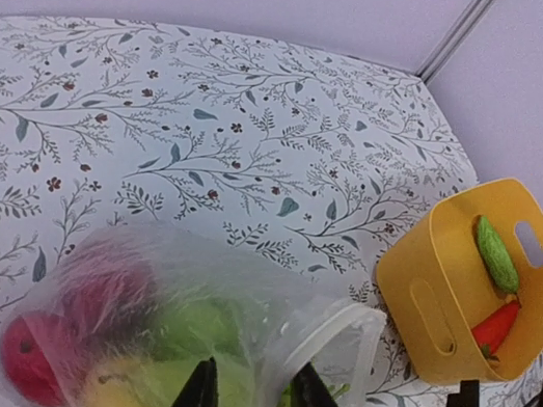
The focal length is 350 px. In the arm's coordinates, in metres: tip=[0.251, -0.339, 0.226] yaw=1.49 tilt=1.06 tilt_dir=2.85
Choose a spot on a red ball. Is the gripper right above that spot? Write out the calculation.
Red ball: at (38, 372)
Spot straight below the gripper: (165, 388)
Error right in the picture ≈ -0.105 m
Error up in the picture ≈ -0.004 m
Picture right, in the arm's axes = (cos(yaw), sin(yaw)) = (cos(1.49), sin(1.49)) = (0.081, 0.997)
Picture up, in the arm's axes = (-sin(yaw), cos(yaw)) = (-0.997, 0.081)
Move = error right × picture right + error up × picture up = -0.105 × (0.081, 0.997) + (-0.004) × (-0.997, 0.081) = (-0.005, -0.105) m
Target = tip + move = (0.251, -0.339) + (-0.005, -0.105) = (0.246, -0.444) m
Distance to move = √((-0.005)² + (-0.105)²) = 0.105 m
Lined up (within 0.02 m)? 0.105 ≥ 0.02, so no
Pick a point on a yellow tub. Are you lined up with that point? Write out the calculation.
Yellow tub: at (439, 293)
Spot straight below the gripper: (165, 388)
Error right in the picture ≈ 0.225 m
Error up in the picture ≈ 0.074 m
Picture right, in the arm's axes = (cos(yaw), sin(yaw)) = (cos(1.49), sin(1.49)) = (0.081, 0.997)
Picture up, in the arm's axes = (-sin(yaw), cos(yaw)) = (-0.997, 0.081)
Move = error right × picture right + error up × picture up = 0.225 × (0.081, 0.997) + 0.074 × (-0.997, 0.081) = (-0.056, 0.230) m
Target = tip + move = (0.251, -0.339) + (-0.056, 0.230) = (0.195, -0.109) m
Distance to move = √((-0.056)² + 0.230²) = 0.237 m
Lined up (within 0.02 m)? 0.237 ≥ 0.02, so no
